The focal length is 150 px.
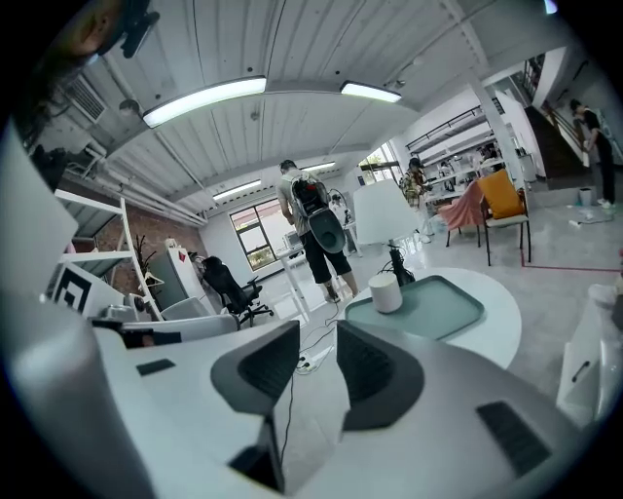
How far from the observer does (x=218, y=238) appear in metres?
4.094

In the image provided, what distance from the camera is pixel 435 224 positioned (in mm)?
2634

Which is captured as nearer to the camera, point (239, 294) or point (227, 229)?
point (239, 294)

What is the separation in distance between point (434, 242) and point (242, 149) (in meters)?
3.868

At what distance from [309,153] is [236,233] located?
314.4 cm

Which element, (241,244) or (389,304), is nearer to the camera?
(389,304)

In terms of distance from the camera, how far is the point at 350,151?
12.046ft

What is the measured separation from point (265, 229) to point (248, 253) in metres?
0.923

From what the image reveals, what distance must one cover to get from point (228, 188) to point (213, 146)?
5.531 ft

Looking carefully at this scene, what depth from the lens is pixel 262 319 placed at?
6.691 ft

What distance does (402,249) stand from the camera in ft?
8.371

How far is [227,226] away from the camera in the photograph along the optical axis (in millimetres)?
4153

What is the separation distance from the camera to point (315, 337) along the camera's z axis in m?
1.292

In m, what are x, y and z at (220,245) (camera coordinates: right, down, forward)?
(-2.985, -0.084, 4.120)

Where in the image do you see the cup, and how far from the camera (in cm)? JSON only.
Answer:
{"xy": [385, 291], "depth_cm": 35.2}

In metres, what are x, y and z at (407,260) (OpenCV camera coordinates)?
(1.441, 0.204, 2.091)

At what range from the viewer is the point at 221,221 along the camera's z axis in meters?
4.094

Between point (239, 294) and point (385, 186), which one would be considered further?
point (239, 294)
